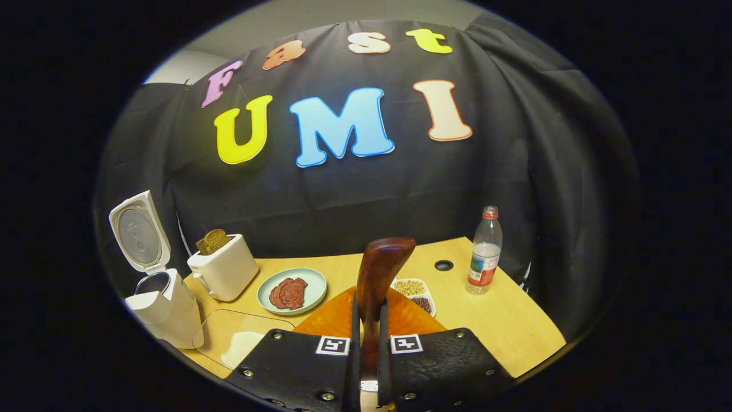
Estimate how far from the lens the wooden spoon at pixel (377, 274) is. Answer: The wooden spoon at pixel (377, 274) appears at a camera distance of 91 millimeters.
From where this photo was taken, how far away is the point at (321, 91)? Answer: In camera coordinates, the point at (321, 91) has a depth of 530 millimeters.
Estimate how far from the lens the point at (374, 75) is. Answer: In camera coordinates, the point at (374, 75) has a depth of 508 millimeters.
For the point at (384, 316) and the point at (421, 74), whose distance to the camera is larger? Answer: For the point at (384, 316) versus the point at (421, 74), the deeper object is the point at (421, 74).
Depth check: which is nearer the camera, the point at (469, 327) or the point at (271, 173)? Answer: Depth-wise, of the point at (469, 327) and the point at (271, 173), the nearer is the point at (469, 327).
